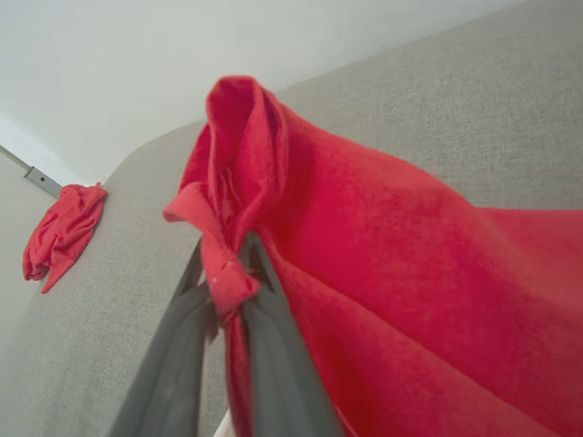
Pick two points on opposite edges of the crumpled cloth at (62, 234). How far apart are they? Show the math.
Physical span: about 18.6 cm
Opposite edges: (32, 280), (96, 184)
Apparent span = sqrt((96 - 32)^2 + (280 - 184)^2) = 115 px
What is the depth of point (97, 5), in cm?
58.3
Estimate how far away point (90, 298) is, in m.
0.382
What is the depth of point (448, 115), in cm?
22.7
